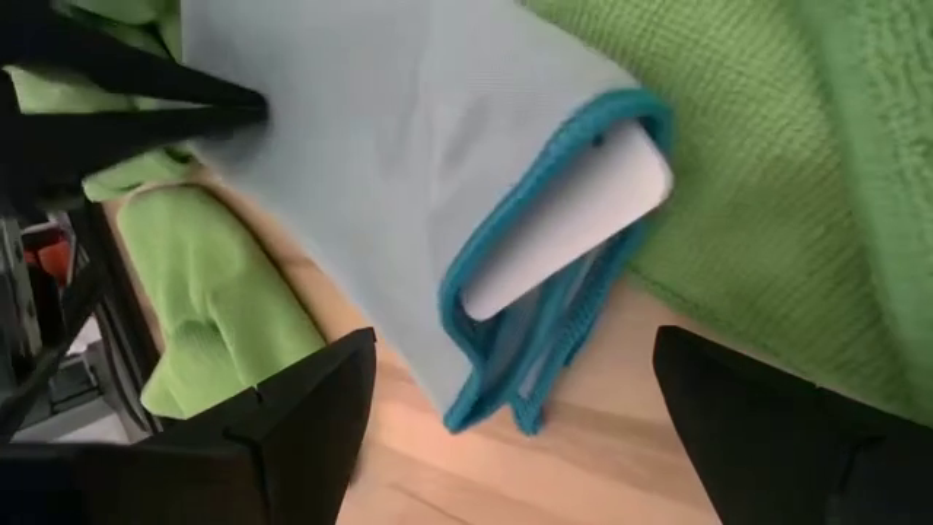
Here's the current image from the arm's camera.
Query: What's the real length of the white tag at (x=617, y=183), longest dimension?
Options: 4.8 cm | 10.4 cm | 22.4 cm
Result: 4.8 cm
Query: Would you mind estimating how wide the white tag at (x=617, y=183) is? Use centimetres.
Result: 1.4 cm
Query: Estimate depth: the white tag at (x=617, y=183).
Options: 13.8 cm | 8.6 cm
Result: 8.6 cm
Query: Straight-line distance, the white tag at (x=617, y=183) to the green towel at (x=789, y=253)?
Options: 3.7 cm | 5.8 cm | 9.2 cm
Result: 3.7 cm
